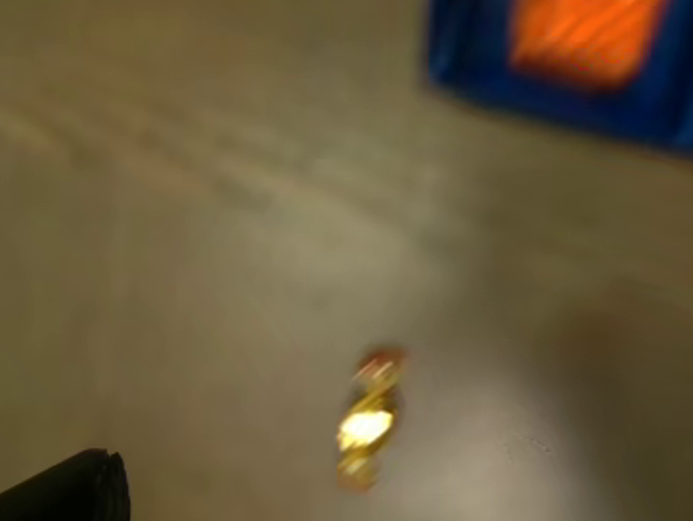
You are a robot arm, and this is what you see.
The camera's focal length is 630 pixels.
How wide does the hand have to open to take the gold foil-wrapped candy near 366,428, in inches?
0.8in
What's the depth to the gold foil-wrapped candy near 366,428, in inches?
10.5in
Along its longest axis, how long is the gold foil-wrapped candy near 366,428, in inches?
2.5in
